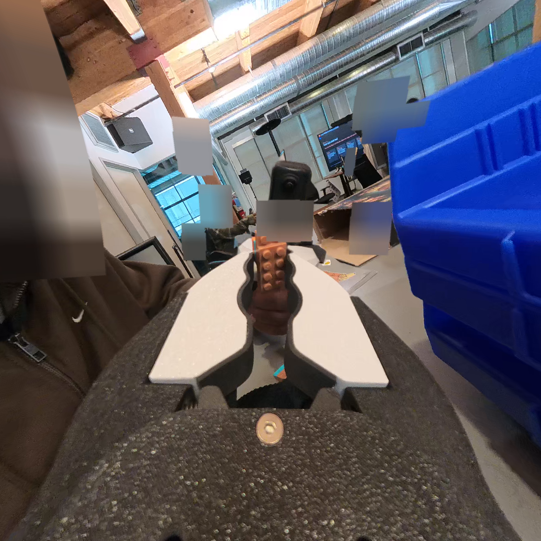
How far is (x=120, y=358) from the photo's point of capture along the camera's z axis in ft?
0.223

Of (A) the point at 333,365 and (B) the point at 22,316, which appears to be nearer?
(A) the point at 333,365

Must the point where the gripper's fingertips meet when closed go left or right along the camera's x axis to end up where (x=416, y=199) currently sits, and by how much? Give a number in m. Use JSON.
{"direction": "right", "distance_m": 0.082}

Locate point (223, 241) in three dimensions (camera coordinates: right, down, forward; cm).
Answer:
(-42.5, -26.0, 204.6)

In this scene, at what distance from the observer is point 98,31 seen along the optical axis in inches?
97.16

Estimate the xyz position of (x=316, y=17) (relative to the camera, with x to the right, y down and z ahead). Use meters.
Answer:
(0.724, -3.979, 3.567)

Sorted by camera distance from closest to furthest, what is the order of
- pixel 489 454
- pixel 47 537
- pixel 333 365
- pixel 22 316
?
pixel 47 537, pixel 333 365, pixel 489 454, pixel 22 316

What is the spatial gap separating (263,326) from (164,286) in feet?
0.806

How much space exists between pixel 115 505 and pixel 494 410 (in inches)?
7.72

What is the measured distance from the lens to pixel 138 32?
7.782ft

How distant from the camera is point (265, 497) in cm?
4.1

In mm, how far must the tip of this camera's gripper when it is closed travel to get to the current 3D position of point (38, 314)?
270

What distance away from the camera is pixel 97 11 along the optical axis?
2.376 metres

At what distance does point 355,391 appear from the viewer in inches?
2.44

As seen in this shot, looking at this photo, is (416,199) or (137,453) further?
(416,199)

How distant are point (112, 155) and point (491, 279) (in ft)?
14.663

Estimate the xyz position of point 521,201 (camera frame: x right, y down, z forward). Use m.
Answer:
(0.141, -0.039, 0.127)

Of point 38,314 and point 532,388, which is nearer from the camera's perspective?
point 532,388

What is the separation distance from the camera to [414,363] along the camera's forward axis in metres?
0.069

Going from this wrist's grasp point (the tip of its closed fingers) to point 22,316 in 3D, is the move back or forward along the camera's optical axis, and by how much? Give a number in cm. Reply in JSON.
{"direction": "forward", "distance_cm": 8.4}

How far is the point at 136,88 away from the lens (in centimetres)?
345.1

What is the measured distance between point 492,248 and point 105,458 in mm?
126

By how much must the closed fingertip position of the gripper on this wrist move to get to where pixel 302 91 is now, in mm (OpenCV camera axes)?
(685, -3861, 4760)

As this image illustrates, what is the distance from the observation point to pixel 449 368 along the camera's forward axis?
0.173m

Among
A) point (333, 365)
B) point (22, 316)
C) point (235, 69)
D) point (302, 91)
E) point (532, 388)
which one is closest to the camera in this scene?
point (333, 365)

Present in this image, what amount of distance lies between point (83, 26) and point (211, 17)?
1.527 meters

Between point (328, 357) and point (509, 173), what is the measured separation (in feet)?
0.484
